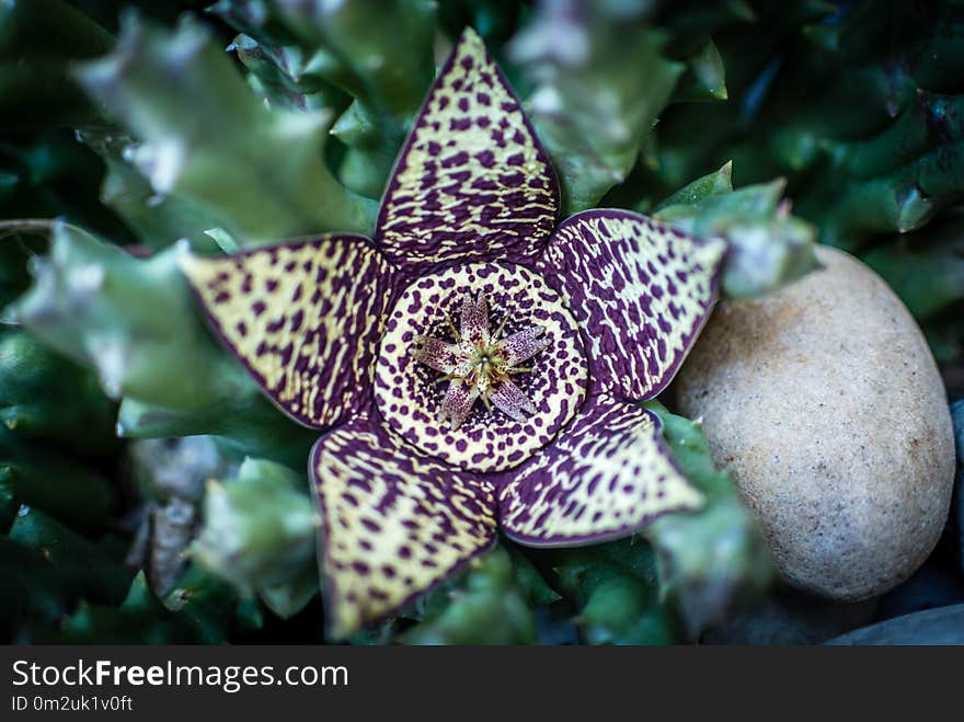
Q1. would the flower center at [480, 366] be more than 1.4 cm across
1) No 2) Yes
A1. 2) Yes

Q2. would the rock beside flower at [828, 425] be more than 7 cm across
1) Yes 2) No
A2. 2) No

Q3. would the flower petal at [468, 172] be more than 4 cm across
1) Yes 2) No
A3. 2) No

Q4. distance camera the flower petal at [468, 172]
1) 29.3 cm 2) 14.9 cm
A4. 2) 14.9 cm

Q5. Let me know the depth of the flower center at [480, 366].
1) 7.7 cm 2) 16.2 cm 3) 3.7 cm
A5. 2) 16.2 cm

